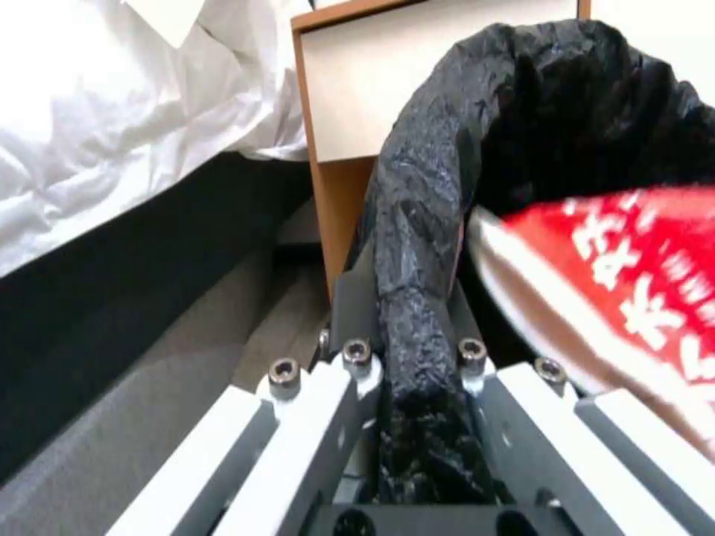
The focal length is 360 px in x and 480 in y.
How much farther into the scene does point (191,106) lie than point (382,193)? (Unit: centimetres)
Close to 26.1 cm.

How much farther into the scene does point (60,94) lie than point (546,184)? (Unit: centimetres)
Close to 8.8 cm.

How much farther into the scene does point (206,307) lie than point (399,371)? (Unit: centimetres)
Close to 49.3 cm.

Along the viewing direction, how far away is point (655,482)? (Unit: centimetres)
The depth is 6.3 cm.

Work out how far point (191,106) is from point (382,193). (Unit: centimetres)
Best guess: 33.6 cm.

